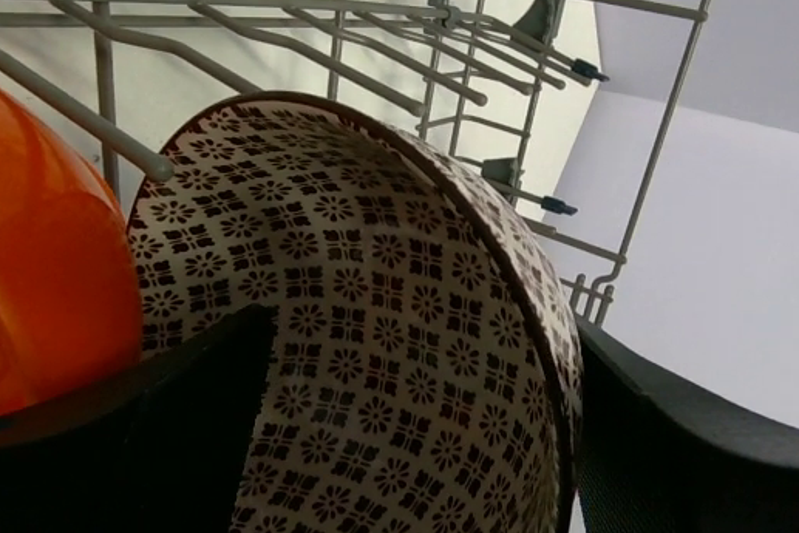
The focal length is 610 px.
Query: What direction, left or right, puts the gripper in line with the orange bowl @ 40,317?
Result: Going by the photo, left.
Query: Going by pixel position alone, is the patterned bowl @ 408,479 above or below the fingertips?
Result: In the photo, the patterned bowl @ 408,479 is below the fingertips.
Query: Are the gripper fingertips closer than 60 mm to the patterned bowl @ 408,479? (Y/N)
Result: Y.
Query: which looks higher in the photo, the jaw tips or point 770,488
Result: The jaw tips are higher in the photo.
